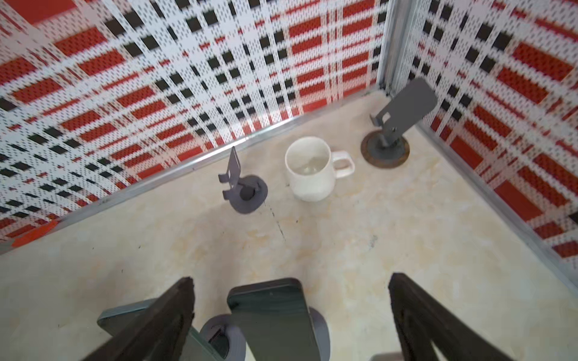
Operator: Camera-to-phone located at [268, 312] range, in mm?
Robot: Approx. 192 mm.
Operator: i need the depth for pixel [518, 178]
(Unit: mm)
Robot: Approx. 344 mm.
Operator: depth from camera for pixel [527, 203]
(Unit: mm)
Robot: Approx. 345 mm.
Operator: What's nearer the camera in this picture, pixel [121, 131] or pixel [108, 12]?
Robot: Pixel [108, 12].
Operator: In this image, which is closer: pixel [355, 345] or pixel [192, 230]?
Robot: Pixel [355, 345].
